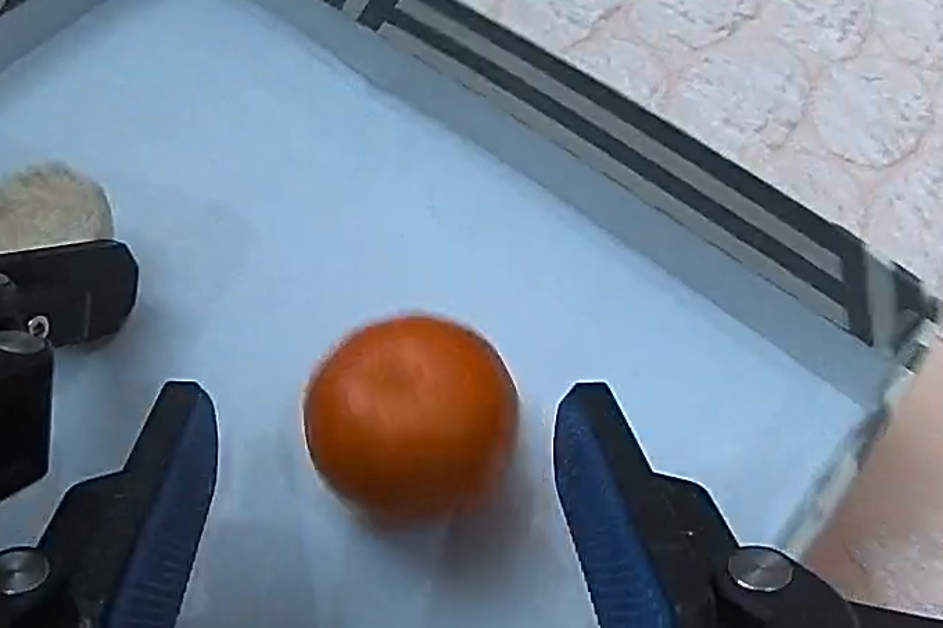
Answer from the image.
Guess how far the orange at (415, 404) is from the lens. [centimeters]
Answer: 12.2
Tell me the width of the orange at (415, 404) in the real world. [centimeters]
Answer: 3.2
